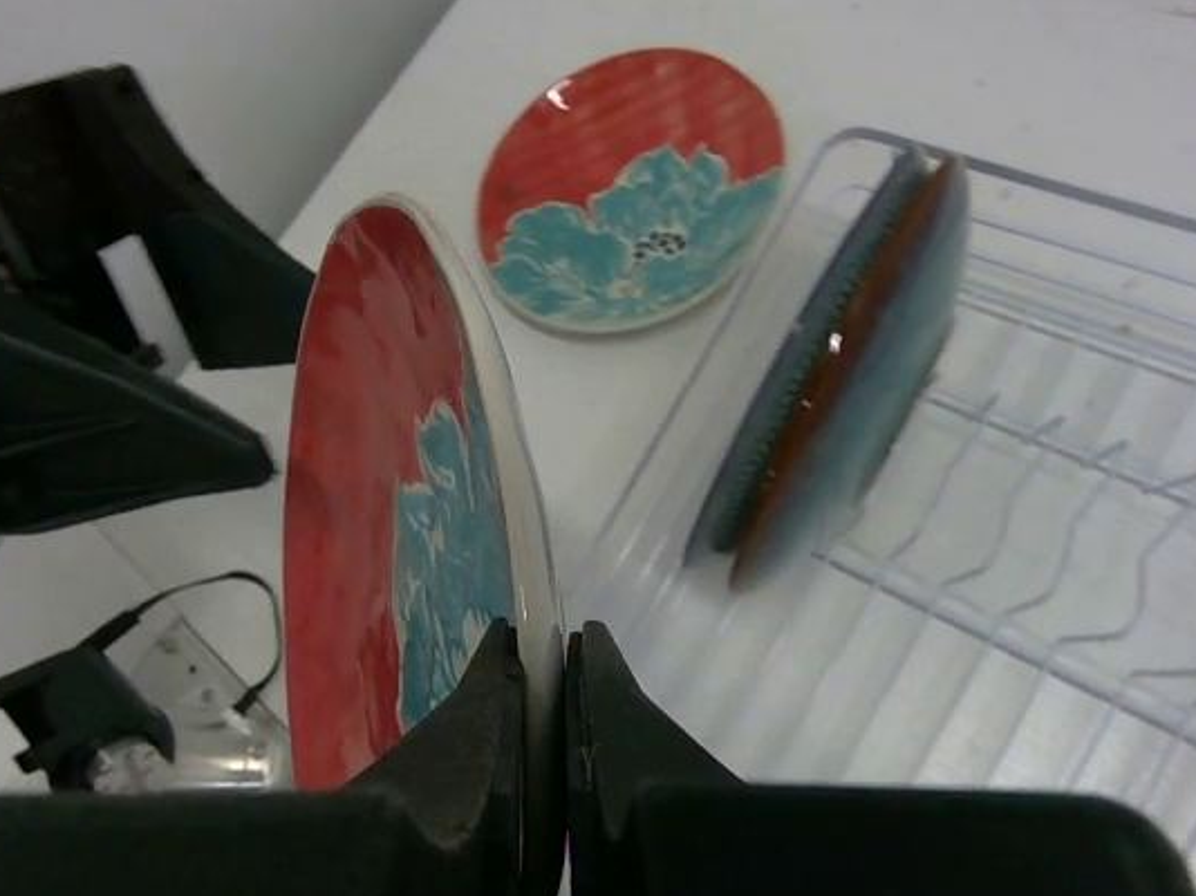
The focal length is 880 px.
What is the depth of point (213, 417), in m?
0.227
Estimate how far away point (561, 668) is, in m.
0.120
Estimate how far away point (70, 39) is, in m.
0.595
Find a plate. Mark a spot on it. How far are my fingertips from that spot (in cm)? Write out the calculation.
Where the fingertips would meet: pixel (541, 639), depth ≈ 14.9 cm
Plate: pixel (628, 191), depth ≈ 59.5 cm
Ahead = object depth − fingertip depth = 59.5 − 14.9 = 44.6 cm
Right of the fingertips ≈ 5.3 cm
Down from the fingertips ≈ -23.3 cm
Straight-line distance = √(ahead² + right² + down²) = √(44.6² + 5.3² + (-23.3)²) = 50.6 cm
